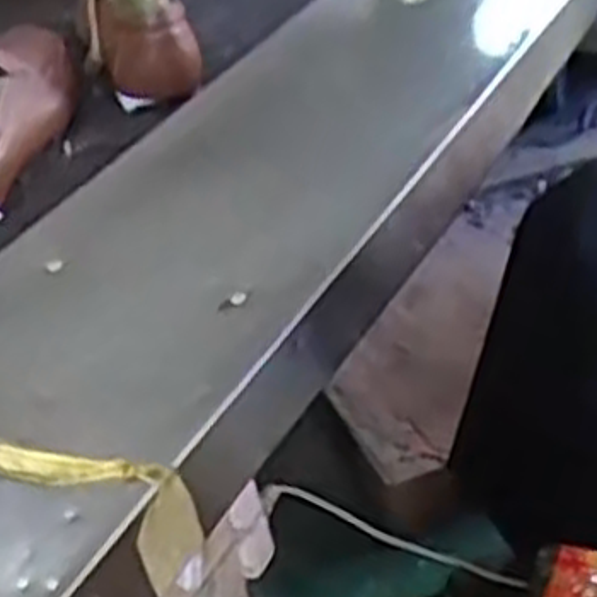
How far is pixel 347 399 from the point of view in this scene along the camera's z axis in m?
1.584

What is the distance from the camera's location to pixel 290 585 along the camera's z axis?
140.4 cm

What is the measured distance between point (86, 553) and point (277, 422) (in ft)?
0.525

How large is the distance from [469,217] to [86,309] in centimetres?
143.8

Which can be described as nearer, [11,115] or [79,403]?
[79,403]

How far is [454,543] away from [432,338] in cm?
31.9

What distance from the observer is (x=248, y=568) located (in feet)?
2.995

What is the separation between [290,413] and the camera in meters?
0.672

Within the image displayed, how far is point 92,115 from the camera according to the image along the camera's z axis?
1047mm

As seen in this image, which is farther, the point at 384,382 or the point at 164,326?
the point at 384,382

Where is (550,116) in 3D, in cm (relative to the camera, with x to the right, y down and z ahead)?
(56.4, -40.7, 267.1)

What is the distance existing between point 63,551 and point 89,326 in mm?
193

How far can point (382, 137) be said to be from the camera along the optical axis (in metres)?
0.871

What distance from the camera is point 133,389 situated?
0.638m

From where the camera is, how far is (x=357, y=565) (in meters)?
1.409

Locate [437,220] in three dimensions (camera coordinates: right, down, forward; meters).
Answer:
(0.094, -0.052, 0.803)

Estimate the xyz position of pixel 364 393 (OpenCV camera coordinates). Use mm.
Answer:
(88, 127, 1591)

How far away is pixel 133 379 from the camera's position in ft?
2.126

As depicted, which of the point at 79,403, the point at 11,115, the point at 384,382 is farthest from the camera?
the point at 384,382

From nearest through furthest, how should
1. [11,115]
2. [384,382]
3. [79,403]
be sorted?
1. [79,403]
2. [11,115]
3. [384,382]

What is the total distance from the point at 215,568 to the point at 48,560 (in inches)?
14.24

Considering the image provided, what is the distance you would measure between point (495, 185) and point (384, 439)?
34.59 inches
